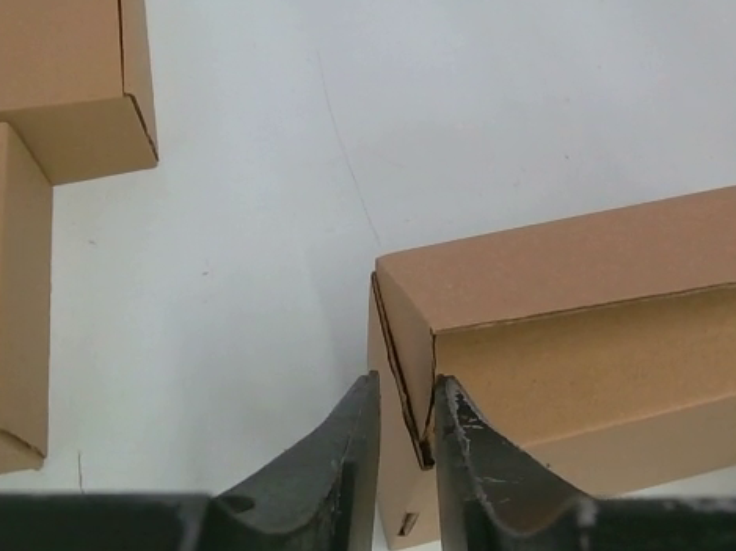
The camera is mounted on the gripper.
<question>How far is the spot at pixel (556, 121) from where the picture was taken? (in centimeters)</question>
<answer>46.7 centimeters</answer>
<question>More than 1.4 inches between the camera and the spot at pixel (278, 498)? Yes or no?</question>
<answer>Yes</answer>
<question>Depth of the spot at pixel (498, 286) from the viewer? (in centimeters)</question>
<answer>16.9 centimeters</answer>
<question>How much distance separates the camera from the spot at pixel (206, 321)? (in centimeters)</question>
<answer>37.5 centimeters</answer>
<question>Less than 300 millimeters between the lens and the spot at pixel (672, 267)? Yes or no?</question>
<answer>Yes</answer>
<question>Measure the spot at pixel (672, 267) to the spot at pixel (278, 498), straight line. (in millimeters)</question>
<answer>143 millimeters</answer>
